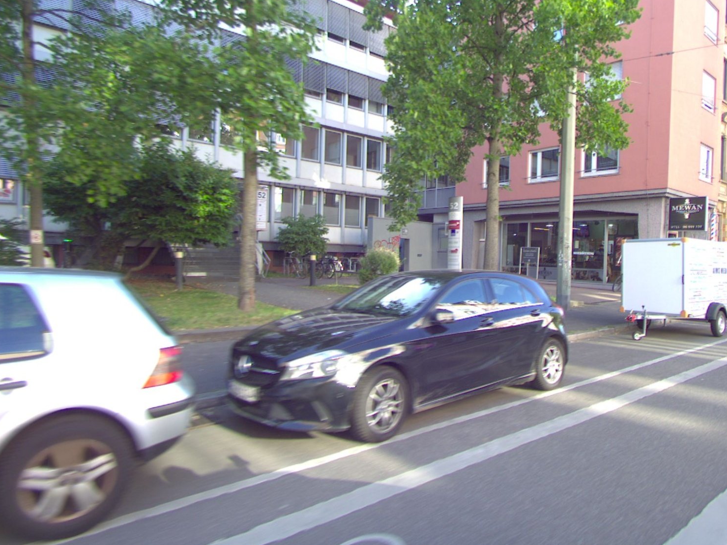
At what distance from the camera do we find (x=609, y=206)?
19898mm

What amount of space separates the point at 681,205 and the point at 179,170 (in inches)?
694

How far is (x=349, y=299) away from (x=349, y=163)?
29.0 metres

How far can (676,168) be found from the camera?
58.6ft

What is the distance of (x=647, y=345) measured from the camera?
28.9 ft

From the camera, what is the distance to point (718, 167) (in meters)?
20.7

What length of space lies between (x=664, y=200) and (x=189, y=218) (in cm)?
1714

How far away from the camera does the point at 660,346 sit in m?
8.65

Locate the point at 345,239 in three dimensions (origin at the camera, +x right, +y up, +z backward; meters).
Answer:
(-1.00, 1.80, -27.94)

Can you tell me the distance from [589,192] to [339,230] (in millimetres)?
13285

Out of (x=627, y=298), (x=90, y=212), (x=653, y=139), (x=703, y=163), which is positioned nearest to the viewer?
(x=627, y=298)

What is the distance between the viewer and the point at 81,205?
1502 cm

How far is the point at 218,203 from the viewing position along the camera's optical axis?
14.6 m

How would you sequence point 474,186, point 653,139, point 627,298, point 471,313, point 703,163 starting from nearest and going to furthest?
point 471,313 < point 627,298 < point 653,139 < point 703,163 < point 474,186

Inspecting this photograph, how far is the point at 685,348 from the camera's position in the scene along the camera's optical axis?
8.53 m

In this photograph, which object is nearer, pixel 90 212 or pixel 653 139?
pixel 90 212

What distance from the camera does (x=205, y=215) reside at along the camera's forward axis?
15.4m

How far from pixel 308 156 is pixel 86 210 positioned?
13.1 metres

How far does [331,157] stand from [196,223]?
15391 millimetres

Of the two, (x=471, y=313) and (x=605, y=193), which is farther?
(x=605, y=193)

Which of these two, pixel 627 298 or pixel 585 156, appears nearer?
pixel 627 298

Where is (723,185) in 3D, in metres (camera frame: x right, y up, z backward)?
(17.02, 3.94, -21.86)

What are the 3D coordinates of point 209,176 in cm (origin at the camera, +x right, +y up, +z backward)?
(-438, 263, -1418)
